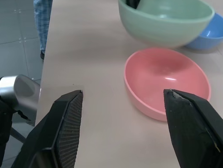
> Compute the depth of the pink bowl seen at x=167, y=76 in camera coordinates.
31.6 cm
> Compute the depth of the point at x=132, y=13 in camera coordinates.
24.1 cm
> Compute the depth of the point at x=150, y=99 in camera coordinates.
29.7 cm
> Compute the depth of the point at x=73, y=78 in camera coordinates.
31.0 cm
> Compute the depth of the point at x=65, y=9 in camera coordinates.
43.9 cm
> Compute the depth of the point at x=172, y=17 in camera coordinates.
32.7 cm
